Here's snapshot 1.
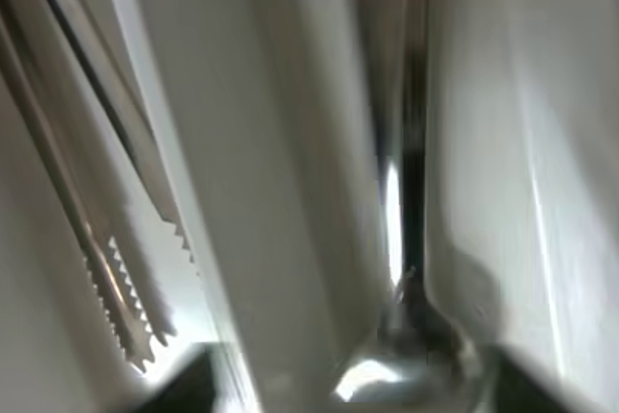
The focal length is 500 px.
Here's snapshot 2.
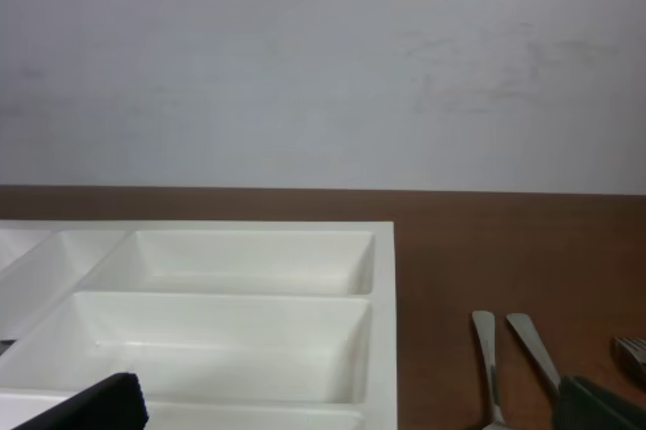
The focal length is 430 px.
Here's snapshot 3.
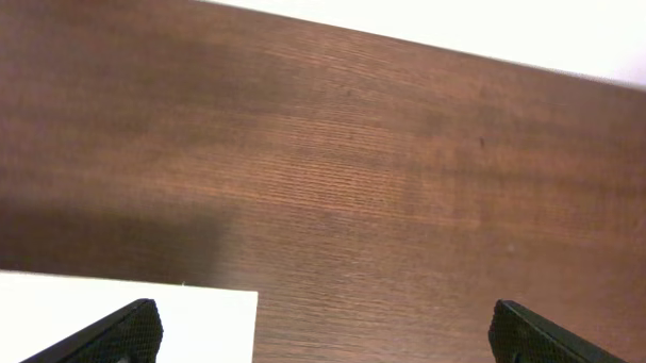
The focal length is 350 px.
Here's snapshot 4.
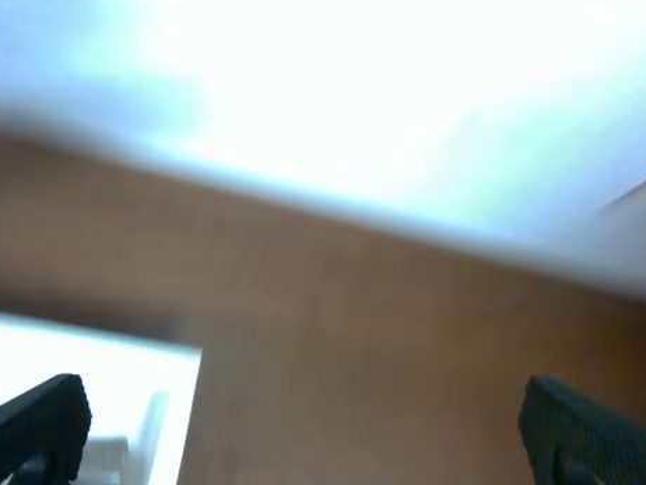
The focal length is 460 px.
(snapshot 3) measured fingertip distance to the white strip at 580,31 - 290 millimetres
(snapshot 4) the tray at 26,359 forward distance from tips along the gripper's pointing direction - 188 millimetres
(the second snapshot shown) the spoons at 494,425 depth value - 269 millimetres
